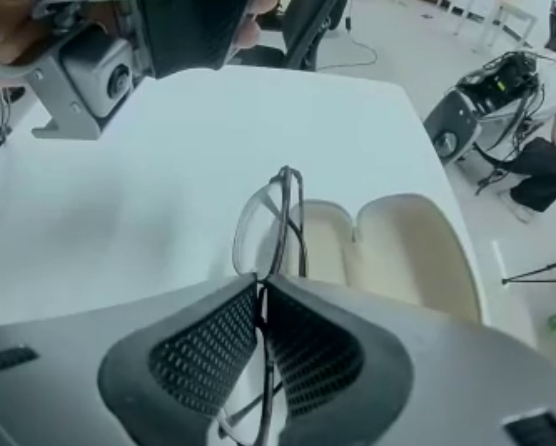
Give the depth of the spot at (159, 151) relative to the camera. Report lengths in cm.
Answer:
That's 26.3 cm.
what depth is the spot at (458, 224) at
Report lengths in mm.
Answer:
Around 262 mm.
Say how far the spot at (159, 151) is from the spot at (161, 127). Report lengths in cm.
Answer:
roughly 3.9 cm
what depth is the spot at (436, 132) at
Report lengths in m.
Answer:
Depth: 1.282 m.
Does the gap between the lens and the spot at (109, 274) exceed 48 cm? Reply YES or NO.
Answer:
NO
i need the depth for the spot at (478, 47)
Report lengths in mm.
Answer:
Roughly 2351 mm.
